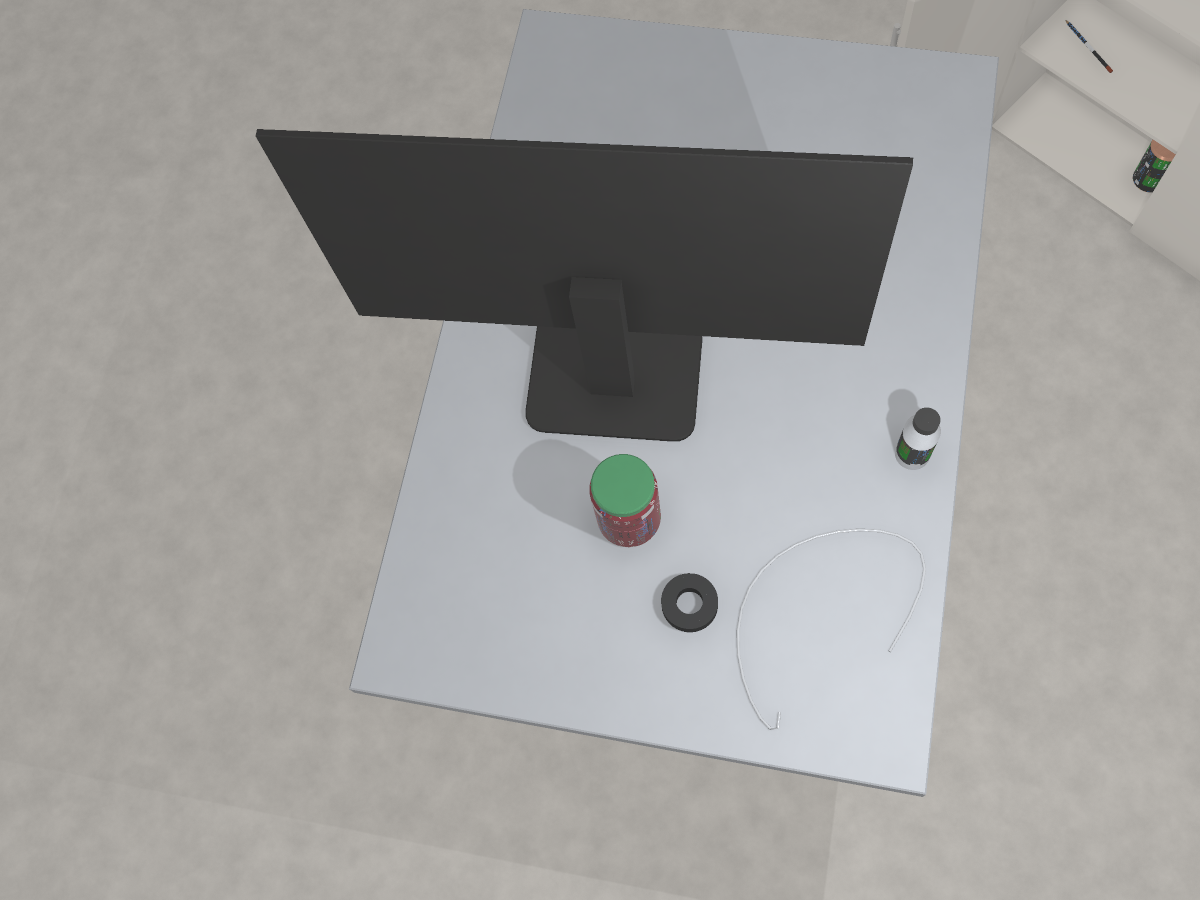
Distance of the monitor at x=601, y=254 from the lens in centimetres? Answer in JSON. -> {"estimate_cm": 133}
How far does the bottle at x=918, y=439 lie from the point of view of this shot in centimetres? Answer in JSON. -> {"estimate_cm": 148}
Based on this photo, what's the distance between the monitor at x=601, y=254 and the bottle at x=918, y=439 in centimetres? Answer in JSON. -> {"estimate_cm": 45}
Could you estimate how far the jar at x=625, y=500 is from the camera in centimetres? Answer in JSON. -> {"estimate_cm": 144}
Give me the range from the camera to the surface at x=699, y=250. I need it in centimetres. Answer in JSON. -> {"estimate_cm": 130}
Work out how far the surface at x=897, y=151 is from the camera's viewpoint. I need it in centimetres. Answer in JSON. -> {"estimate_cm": 172}
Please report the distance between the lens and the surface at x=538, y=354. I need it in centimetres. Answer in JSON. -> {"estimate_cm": 165}
